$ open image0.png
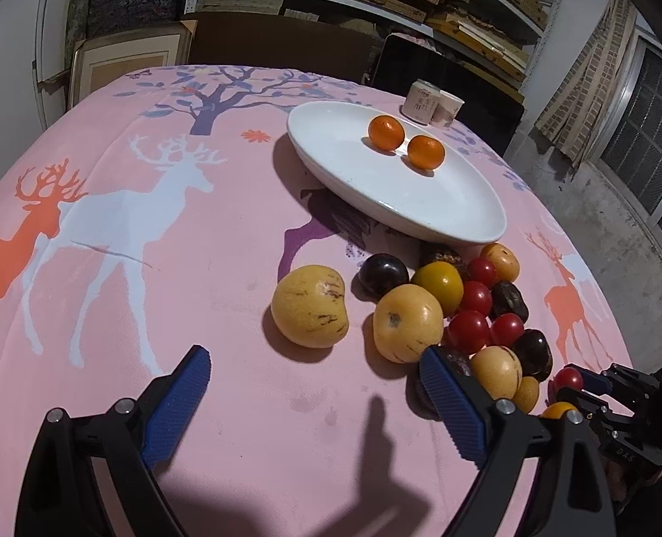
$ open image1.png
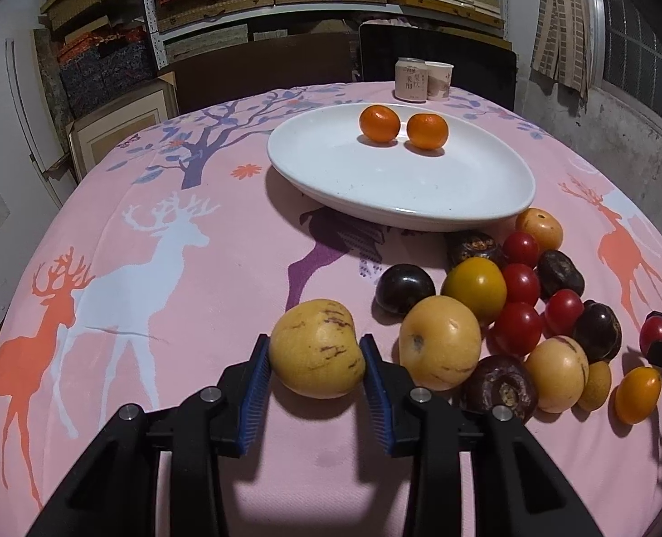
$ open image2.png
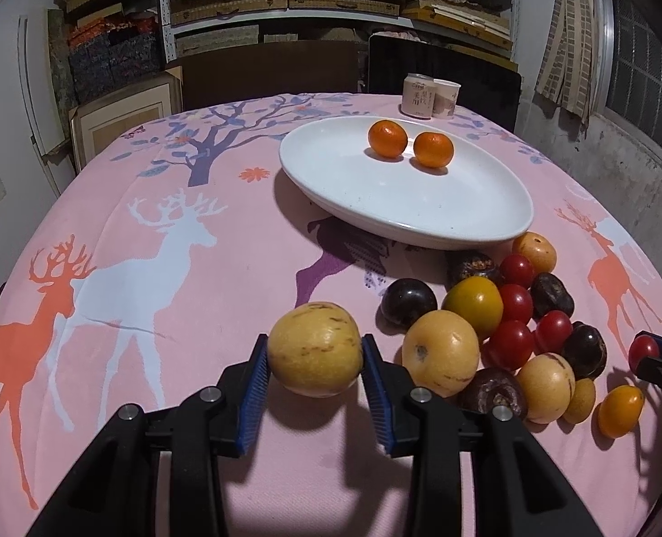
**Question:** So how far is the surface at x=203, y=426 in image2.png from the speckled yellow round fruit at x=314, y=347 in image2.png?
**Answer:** 4.4 centimeters

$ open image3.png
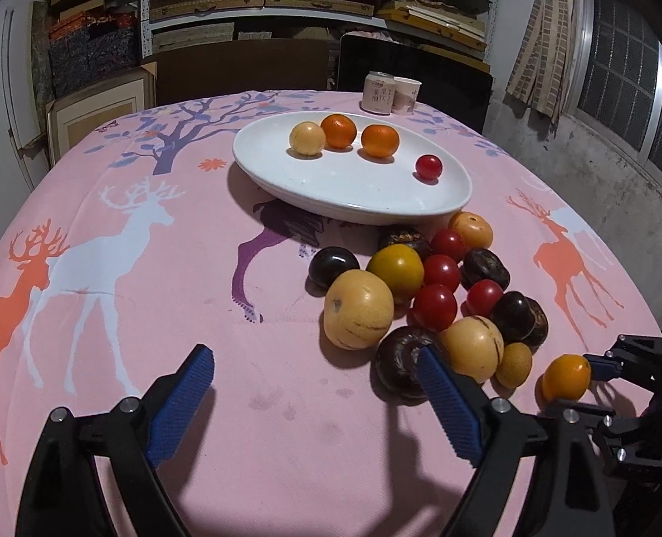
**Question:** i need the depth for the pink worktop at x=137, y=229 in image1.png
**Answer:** 21.0 centimeters

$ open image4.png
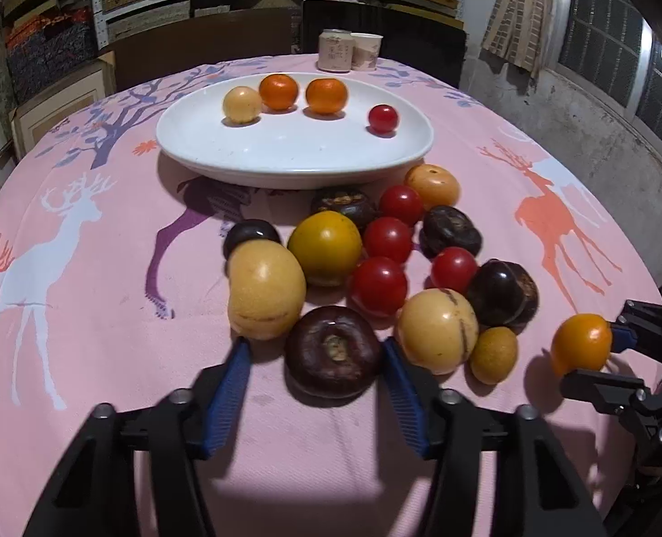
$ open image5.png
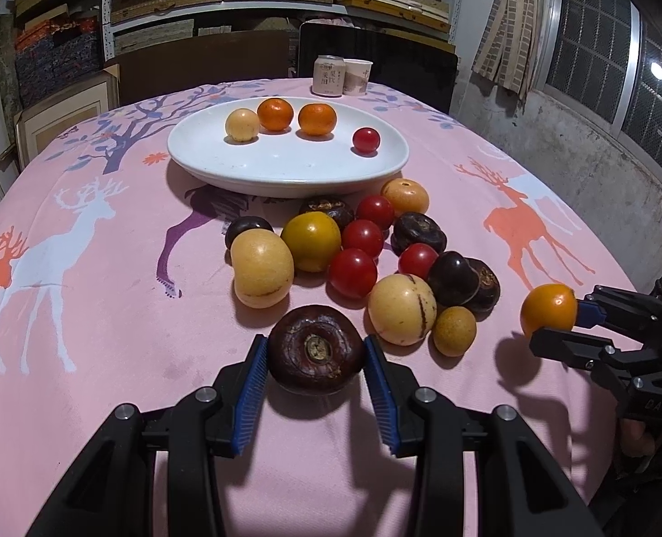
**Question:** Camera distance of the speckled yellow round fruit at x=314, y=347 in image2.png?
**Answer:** 9.0 centimeters

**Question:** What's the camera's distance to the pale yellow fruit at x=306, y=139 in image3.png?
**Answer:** 27.9 centimeters

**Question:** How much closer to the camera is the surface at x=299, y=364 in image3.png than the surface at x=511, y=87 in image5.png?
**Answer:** 83.0 centimeters

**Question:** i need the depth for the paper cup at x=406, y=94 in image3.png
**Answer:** 50.2 centimeters

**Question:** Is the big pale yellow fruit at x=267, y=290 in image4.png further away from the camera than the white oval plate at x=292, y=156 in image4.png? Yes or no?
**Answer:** no

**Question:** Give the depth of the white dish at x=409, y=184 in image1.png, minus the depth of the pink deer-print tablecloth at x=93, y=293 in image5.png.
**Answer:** 9.1 centimeters

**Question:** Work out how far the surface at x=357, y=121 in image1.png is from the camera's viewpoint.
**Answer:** 31.6 centimeters

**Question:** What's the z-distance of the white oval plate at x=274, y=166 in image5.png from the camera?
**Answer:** 25.3 centimeters

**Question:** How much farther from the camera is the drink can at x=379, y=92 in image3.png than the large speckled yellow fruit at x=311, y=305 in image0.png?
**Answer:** 35.4 centimeters

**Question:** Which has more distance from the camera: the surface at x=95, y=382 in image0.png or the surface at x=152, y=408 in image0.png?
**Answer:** the surface at x=95, y=382 in image0.png

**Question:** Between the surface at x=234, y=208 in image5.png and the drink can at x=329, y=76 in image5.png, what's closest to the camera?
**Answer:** the surface at x=234, y=208 in image5.png

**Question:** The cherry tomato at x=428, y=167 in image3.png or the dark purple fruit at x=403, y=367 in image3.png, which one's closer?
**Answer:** the dark purple fruit

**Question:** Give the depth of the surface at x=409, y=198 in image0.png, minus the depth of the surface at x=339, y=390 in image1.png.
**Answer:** 16.9 centimeters

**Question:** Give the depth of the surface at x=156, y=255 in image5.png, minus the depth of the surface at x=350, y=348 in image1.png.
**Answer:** 7.5 centimeters

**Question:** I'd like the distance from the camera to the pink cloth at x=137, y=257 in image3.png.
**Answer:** 17.5 centimeters

